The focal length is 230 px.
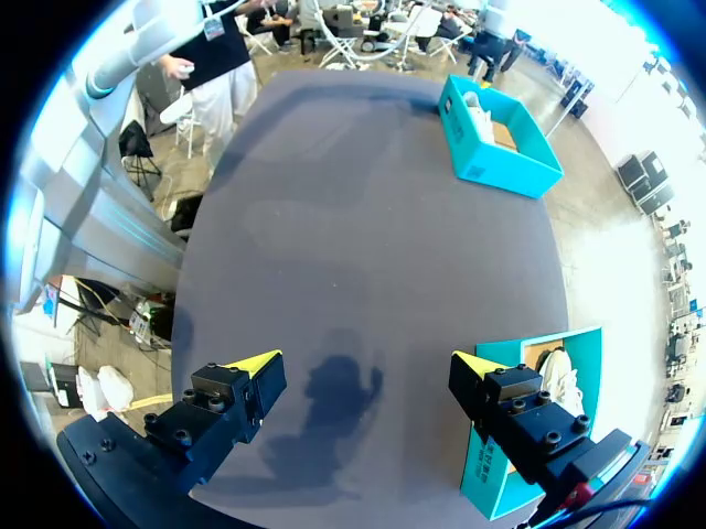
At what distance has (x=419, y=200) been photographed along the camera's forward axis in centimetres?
50.2

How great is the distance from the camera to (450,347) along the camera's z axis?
16.27 inches

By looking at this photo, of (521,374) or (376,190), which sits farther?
(376,190)

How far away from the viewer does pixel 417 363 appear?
1.311 ft

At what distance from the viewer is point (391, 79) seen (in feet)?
2.219

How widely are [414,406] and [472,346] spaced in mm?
165

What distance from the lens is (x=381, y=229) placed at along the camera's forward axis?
1.543ft

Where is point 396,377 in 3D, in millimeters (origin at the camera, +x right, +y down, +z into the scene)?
(51, 194, 389)

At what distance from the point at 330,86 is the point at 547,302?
37.93 inches

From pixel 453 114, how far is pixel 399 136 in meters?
0.179

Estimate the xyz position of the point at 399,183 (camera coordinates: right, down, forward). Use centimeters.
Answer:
(7.3, -20.4, 51.1)

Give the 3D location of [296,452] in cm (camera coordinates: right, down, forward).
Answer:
(-13.7, 34.4, 32.4)

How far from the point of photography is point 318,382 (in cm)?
37.3

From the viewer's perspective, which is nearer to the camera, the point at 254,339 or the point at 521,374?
the point at 521,374

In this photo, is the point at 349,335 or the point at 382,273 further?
the point at 382,273

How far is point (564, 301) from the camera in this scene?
471 millimetres

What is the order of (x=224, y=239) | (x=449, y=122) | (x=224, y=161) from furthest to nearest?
(x=449, y=122) → (x=224, y=161) → (x=224, y=239)

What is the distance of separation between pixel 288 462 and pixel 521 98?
228.7 centimetres

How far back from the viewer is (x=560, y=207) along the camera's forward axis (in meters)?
1.697

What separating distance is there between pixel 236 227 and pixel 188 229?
0.721 m

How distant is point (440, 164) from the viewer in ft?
1.788

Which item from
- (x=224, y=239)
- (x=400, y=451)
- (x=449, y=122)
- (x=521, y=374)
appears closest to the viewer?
(x=521, y=374)

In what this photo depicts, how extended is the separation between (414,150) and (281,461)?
2.575 feet
